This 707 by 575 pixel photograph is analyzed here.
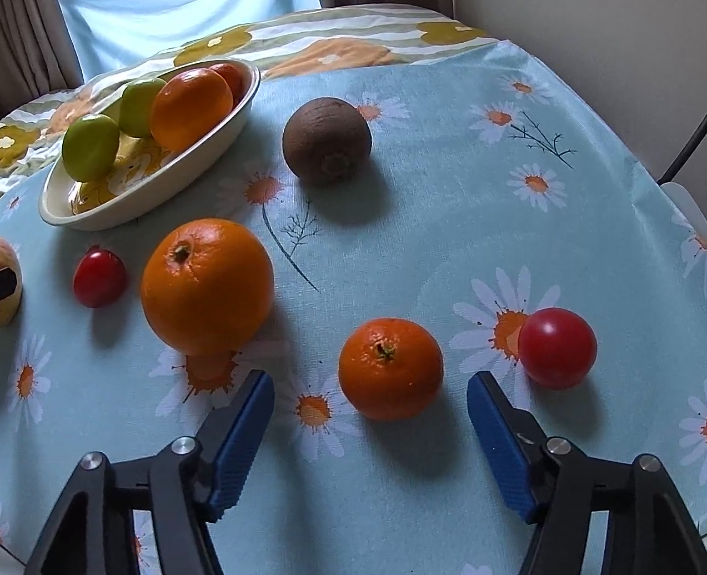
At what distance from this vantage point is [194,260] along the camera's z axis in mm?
113

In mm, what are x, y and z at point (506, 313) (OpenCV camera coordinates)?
(67, 11, 140)

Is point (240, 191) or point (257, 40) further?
point (257, 40)

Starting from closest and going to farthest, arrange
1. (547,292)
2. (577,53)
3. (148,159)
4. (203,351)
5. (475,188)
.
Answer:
(203,351)
(547,292)
(475,188)
(148,159)
(577,53)

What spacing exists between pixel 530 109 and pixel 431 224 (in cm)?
16.3

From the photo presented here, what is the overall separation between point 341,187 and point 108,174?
20.2cm

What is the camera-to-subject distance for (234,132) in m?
0.194

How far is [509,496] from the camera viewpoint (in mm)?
69

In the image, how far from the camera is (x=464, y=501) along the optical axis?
0.103 metres

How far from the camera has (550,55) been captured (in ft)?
2.170

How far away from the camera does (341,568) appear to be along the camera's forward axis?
0.093 meters

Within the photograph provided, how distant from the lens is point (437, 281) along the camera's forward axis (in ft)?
0.494

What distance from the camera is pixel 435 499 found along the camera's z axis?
0.343 ft

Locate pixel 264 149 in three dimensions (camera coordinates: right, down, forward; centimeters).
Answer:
(-6.1, -9.2, 21.1)

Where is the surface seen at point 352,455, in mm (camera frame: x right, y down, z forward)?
(-1, 63, 116)

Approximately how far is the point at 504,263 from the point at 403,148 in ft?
0.321

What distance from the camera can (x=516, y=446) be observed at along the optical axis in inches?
2.78

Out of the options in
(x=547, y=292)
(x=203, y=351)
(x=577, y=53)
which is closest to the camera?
(x=203, y=351)

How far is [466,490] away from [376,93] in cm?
26.7

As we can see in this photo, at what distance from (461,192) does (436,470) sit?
141 millimetres

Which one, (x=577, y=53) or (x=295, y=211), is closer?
(x=295, y=211)

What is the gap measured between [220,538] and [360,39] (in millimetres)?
960

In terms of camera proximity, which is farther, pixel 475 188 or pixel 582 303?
pixel 475 188
